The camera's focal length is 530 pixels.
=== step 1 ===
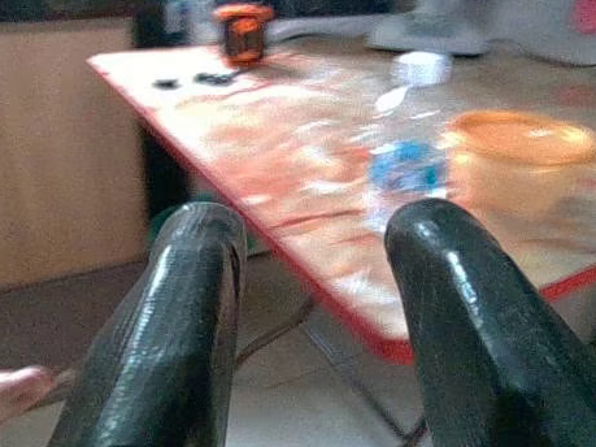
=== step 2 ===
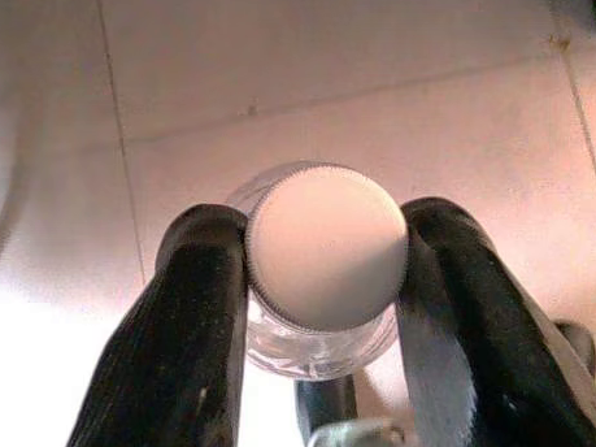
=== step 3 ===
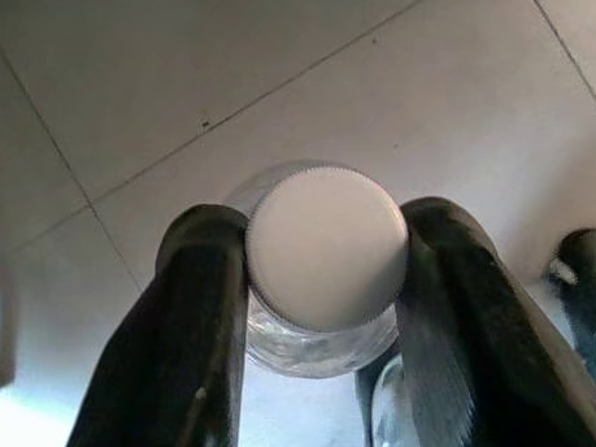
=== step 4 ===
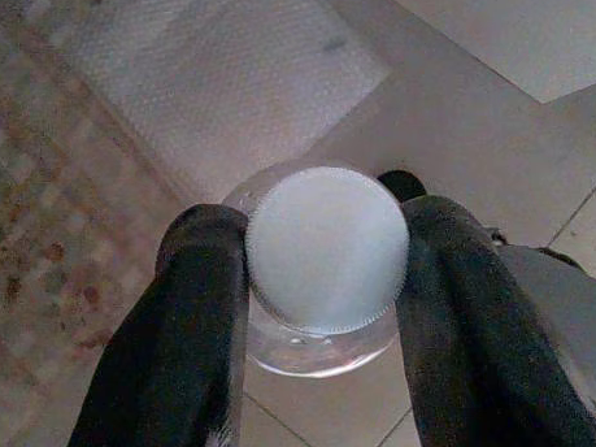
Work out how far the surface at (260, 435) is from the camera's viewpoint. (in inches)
26.0 inches
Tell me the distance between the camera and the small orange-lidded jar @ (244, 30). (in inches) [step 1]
33.4 inches
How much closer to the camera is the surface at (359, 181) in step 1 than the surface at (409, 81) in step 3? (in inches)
4.9 inches
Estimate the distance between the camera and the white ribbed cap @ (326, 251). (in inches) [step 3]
3.4 inches
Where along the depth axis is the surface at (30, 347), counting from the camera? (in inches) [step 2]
25.9 inches
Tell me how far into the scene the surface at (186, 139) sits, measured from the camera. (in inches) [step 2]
26.4 inches
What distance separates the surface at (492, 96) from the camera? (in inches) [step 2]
26.9 inches
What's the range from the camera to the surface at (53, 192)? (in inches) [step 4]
26.2 inches
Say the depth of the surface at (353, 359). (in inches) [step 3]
4.8 inches
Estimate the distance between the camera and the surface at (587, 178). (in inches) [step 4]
23.4 inches
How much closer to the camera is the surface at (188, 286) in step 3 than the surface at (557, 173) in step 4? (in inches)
20.7 inches
